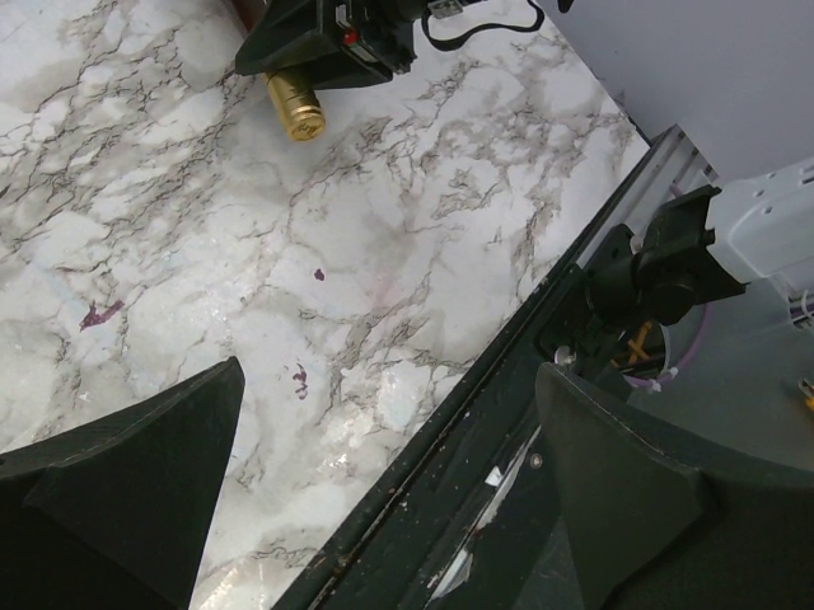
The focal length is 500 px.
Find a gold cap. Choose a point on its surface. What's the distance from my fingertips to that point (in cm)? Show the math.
Where the fingertips would meet: at (388, 374), depth ≈ 14.9 cm
Gold cap: at (295, 101), depth ≈ 31.3 cm
Forward = object depth - fingertip depth = 31.3 - 14.9 = 16.4 cm
Right of the fingertips ≈ -6.6 cm
Down from the fingertips ≈ -15.2 cm
Straight-line distance = √(forward² + right² + down²) = √(16.4² + (-6.6)² + (-15.2)²) = 23.3 cm
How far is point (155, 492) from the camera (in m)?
0.10
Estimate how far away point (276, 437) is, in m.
0.34
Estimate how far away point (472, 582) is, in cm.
37.1
